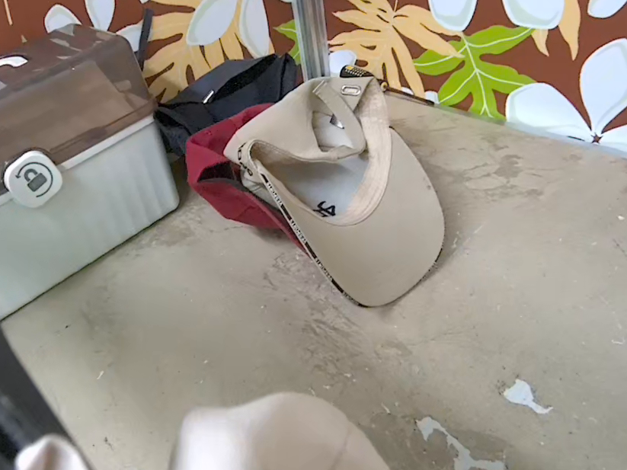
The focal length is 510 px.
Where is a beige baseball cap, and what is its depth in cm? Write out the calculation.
Position in the image: (324, 158)
Edge pixels: (285, 96), (414, 284)
Size in the image = sqrt((414 - 285)^2 + (284 - 96)^2) = 228 px
Actual size: about 22.0 cm
Distance = focal length * actual size / size in the image = 510 * 22.0 / 228 = 49.2 cm
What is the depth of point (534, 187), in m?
0.556
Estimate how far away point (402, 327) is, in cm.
45.4
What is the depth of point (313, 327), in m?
0.475
